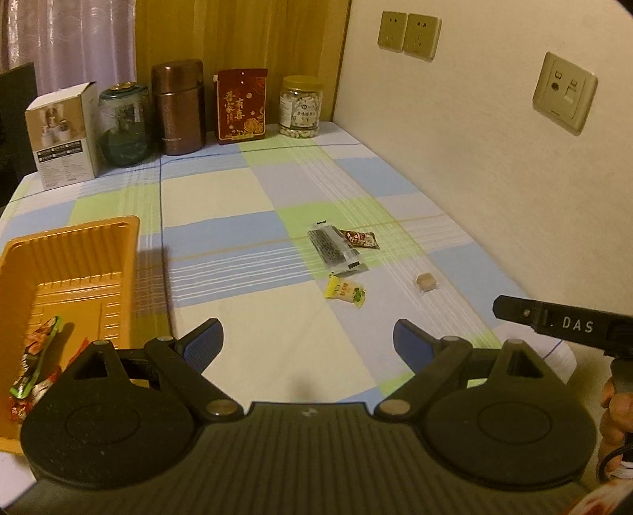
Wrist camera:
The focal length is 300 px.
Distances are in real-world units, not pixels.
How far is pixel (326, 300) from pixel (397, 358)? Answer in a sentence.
Between pixel (326, 300) and pixel (397, 358), the distance is 10.2 cm.

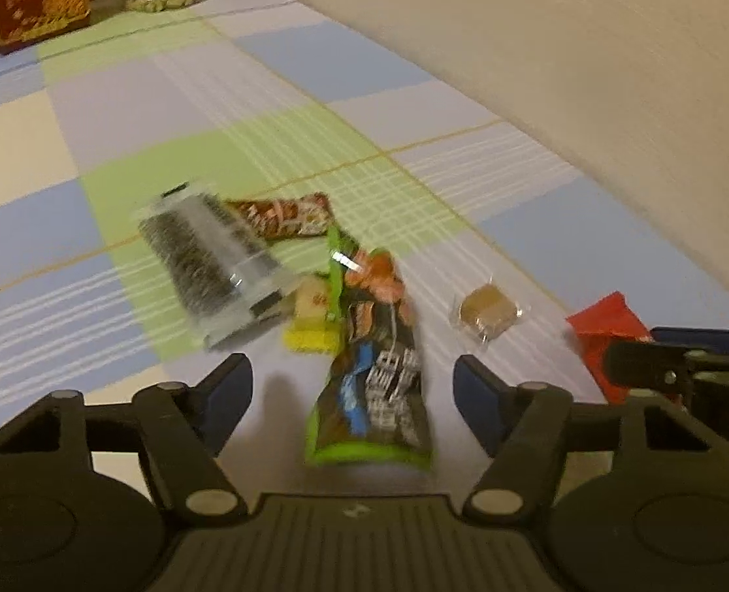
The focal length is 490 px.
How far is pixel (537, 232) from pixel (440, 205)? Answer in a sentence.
Between pixel (537, 232) and pixel (440, 205), the distance is 6.0 cm.

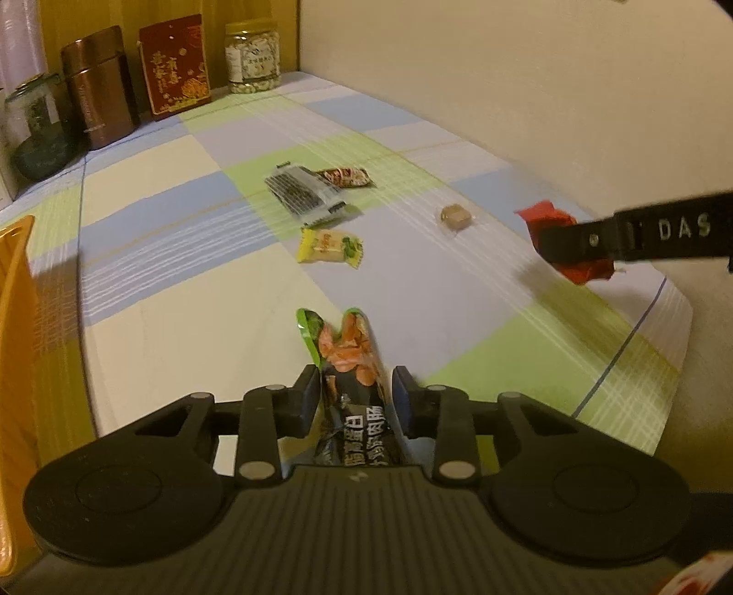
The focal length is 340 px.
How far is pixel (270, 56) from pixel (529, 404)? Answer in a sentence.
Between pixel (270, 56) and pixel (529, 404), the distance is 63.1 cm.

